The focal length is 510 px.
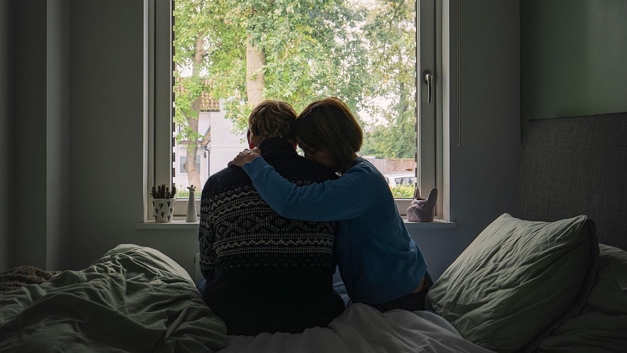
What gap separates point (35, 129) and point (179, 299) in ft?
4.14

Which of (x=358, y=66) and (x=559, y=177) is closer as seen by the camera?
(x=559, y=177)

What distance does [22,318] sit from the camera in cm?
108

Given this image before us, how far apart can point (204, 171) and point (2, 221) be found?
93 cm

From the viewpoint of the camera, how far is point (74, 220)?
2434mm

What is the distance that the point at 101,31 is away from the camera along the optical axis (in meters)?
2.42

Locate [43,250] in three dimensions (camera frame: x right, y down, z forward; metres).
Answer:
(-1.17, 0.32, 2.17)

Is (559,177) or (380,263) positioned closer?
(380,263)

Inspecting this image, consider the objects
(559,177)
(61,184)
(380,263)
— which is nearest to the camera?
(380,263)

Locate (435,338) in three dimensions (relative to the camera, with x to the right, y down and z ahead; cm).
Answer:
(31, 41, 131)

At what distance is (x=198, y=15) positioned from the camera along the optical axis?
2544mm

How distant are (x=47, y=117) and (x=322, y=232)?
1.43m

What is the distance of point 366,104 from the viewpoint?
263 centimetres

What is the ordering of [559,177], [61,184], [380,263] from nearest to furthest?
1. [380,263]
2. [559,177]
3. [61,184]

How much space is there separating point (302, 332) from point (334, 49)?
62.4 inches

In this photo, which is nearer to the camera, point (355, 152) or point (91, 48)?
point (355, 152)

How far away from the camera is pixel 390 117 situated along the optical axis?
2.65 metres

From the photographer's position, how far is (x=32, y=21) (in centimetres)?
216

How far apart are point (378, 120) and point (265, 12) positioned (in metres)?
0.79

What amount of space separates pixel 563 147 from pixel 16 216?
2220 millimetres

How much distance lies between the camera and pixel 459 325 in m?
1.41

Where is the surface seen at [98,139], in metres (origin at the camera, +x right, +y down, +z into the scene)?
(-1.04, -0.18, 2.43)

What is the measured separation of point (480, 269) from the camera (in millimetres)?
1512
